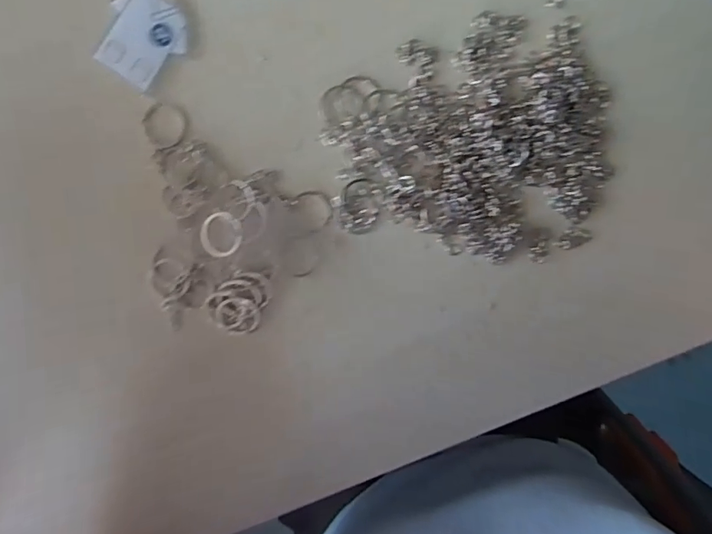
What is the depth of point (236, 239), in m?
0.282
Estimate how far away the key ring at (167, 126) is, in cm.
28.2
